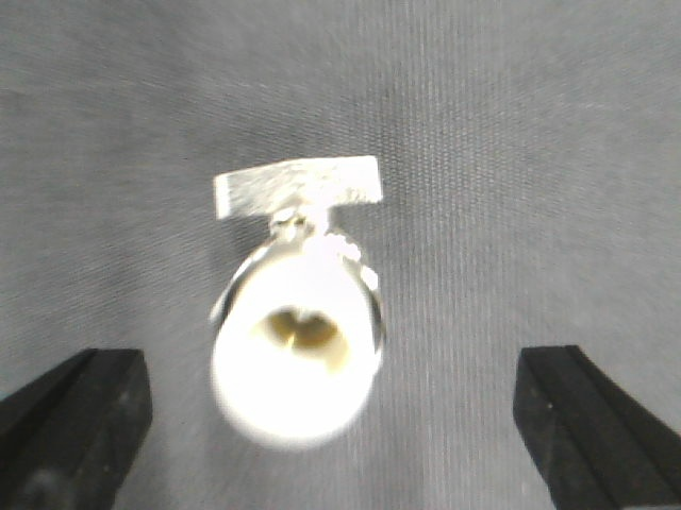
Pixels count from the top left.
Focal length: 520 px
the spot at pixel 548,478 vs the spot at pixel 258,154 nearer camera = the spot at pixel 548,478
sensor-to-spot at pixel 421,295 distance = 0.196 metres
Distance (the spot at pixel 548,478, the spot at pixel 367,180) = 0.102 metres
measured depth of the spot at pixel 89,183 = 0.189 metres
